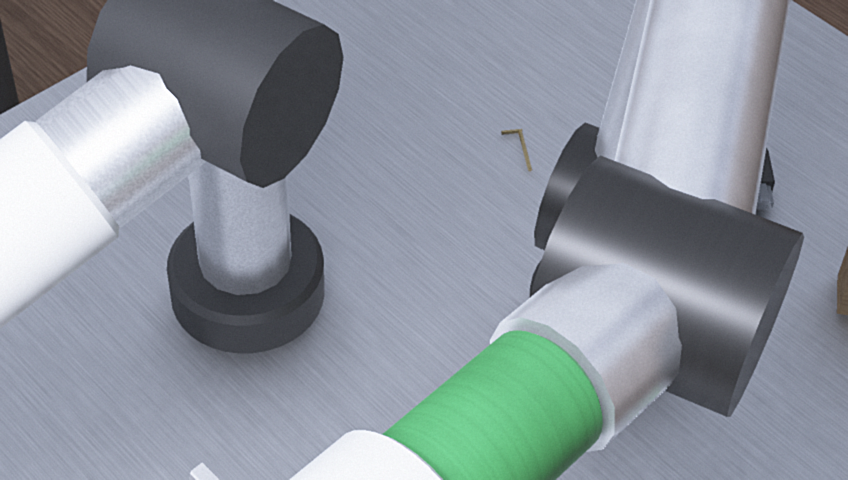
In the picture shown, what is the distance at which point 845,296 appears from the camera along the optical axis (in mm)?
986

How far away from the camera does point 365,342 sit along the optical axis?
97.6 cm

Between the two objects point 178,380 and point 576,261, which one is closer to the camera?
point 576,261

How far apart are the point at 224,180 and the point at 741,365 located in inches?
14.65

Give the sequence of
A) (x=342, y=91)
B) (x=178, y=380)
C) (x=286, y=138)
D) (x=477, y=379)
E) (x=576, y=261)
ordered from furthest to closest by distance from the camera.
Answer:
(x=342, y=91), (x=178, y=380), (x=286, y=138), (x=576, y=261), (x=477, y=379)

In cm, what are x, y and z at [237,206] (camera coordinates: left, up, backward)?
(10.2, 1.8, -89.4)

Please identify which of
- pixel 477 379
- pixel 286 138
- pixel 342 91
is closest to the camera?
pixel 477 379

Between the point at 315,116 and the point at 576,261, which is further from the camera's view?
the point at 315,116

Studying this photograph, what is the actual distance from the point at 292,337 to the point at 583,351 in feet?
1.380

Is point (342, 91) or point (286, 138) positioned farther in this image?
point (342, 91)

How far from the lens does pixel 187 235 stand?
980 mm

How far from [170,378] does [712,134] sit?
430 millimetres

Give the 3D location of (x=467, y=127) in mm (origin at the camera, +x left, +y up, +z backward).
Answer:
(-29, 75, -1094)

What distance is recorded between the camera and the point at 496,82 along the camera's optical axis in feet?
3.683

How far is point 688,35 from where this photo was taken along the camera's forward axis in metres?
0.663

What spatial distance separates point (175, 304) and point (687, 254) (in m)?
0.443

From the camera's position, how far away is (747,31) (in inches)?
26.18

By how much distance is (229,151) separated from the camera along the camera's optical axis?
0.635 meters

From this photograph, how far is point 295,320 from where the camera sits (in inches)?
37.76

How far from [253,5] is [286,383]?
1.177ft

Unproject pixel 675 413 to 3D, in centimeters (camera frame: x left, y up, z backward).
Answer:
(-14.5, -10.0, -95.0)

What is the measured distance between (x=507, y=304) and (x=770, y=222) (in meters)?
0.395

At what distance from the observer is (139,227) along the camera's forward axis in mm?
1029
